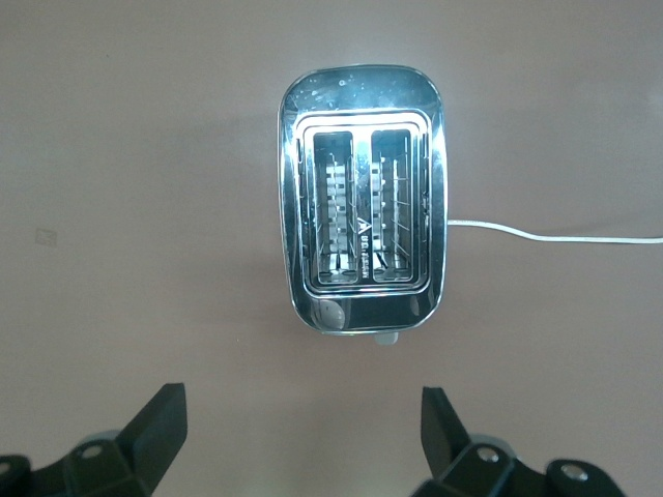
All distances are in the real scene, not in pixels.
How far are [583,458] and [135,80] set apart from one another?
853 millimetres

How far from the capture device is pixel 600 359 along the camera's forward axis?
1.929ft

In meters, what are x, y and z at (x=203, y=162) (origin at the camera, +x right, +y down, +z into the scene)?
(-0.177, -0.119, 0.541)

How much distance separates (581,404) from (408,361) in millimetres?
273

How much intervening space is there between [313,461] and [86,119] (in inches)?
23.22

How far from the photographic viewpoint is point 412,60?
1.707 feet

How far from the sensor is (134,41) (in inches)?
20.30

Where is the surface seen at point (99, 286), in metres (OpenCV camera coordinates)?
(-0.334, 0.052, 0.568)

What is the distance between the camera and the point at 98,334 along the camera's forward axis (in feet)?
1.91

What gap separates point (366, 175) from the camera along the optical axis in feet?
1.22

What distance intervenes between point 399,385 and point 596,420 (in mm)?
308

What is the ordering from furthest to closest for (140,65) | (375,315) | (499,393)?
(499,393)
(140,65)
(375,315)

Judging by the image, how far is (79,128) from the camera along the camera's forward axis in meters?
0.53

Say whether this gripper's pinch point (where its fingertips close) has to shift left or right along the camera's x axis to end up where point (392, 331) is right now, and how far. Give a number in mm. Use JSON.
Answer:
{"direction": "right", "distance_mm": 67}

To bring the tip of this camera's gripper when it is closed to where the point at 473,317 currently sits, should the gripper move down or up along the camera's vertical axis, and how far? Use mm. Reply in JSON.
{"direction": "down", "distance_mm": 37}

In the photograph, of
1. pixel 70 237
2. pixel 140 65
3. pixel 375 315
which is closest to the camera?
pixel 375 315

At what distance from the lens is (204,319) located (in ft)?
1.89

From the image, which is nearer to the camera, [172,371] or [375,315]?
[375,315]

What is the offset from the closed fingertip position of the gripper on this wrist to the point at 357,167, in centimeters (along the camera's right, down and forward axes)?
(3.3, -13.6, 20.6)

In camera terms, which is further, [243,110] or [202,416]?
[202,416]

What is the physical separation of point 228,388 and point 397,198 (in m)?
0.38

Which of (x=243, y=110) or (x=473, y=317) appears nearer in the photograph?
(x=243, y=110)

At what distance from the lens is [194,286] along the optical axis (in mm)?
569

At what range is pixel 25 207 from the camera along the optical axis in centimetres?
54.9

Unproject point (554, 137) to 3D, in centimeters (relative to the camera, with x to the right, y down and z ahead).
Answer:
(29.7, -15.2, 53.6)

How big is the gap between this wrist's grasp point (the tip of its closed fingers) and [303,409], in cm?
47.4

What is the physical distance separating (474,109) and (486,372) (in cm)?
37.6
